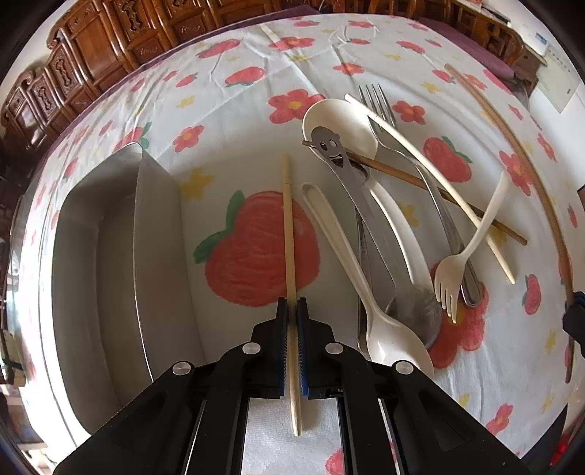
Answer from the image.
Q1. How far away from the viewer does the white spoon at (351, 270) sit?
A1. ~0.125 meters

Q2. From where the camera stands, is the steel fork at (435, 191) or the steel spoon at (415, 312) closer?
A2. the steel spoon

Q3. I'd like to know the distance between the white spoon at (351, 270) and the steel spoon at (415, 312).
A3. ~0.044 meters

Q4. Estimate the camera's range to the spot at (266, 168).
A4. ~0.160 meters

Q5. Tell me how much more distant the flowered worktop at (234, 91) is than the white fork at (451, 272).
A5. ~0.087 meters

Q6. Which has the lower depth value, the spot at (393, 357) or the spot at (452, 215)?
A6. the spot at (393, 357)

